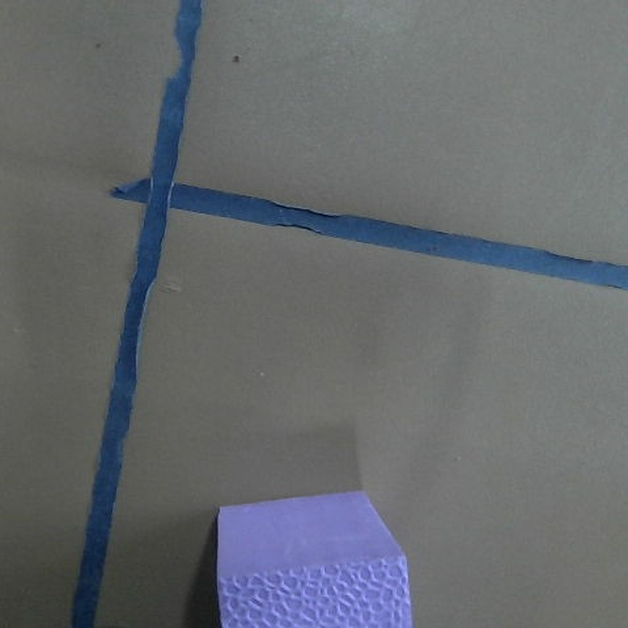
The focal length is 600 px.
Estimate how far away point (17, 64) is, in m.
0.237
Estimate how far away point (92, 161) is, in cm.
24.0
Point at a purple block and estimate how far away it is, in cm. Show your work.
Location: (302, 561)
Opposite edges: (219, 559), (404, 559)
Size in pixels = 404 − 219 = 185 px
Actual size ≈ 6.0 cm
Distance = focal length × actual size / size in pixels = 600 × 6.0 / 185 = 19.5 cm
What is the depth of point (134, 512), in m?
0.247
